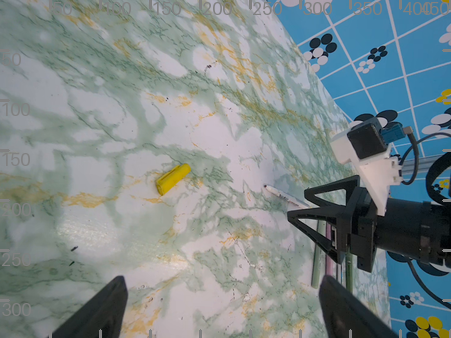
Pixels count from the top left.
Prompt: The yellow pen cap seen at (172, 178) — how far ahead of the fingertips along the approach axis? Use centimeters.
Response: 12.0

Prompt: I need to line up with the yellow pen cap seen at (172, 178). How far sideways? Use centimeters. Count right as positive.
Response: -4.7

